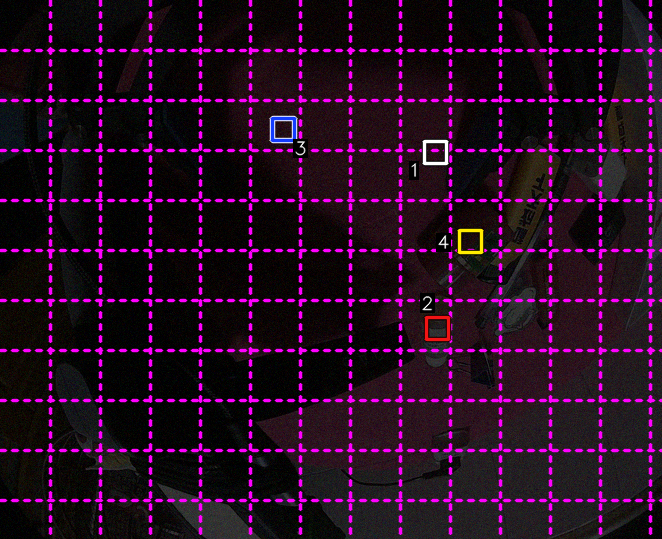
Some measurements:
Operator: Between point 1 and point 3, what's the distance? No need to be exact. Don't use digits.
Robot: sixty-five millimetres
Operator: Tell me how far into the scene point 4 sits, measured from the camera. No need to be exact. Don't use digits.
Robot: ninety-six millimetres
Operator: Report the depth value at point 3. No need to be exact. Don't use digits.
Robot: ninety-six millimetres
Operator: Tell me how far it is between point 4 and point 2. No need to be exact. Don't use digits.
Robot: fifty-nine millimetres
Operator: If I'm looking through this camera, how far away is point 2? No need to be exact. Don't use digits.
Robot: one hundred thirty-five millimetres
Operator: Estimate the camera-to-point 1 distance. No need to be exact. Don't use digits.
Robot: ninety-nine millimetres
